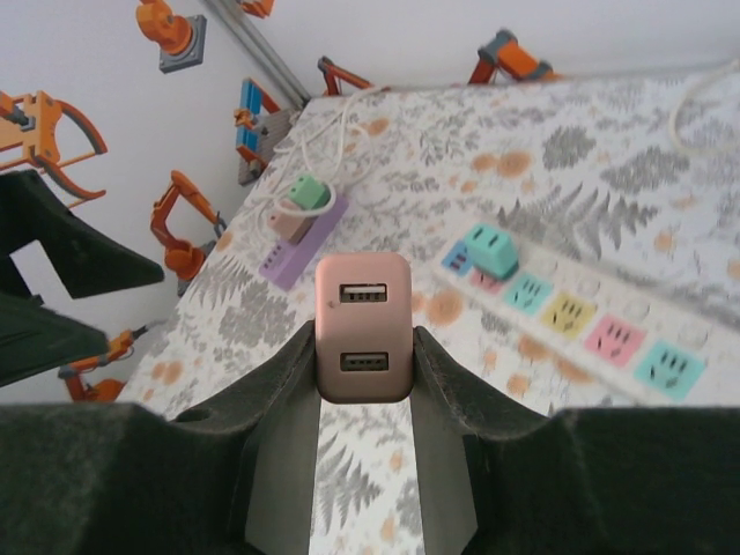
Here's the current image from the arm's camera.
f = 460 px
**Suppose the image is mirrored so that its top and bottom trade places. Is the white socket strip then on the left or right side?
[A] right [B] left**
[A]

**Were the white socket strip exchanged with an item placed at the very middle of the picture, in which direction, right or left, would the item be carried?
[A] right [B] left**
[A]

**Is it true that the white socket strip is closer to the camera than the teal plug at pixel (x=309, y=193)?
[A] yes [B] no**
[A]

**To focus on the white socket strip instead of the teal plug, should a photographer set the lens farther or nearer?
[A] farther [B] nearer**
[B]

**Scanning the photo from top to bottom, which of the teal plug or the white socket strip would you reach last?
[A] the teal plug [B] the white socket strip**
[B]

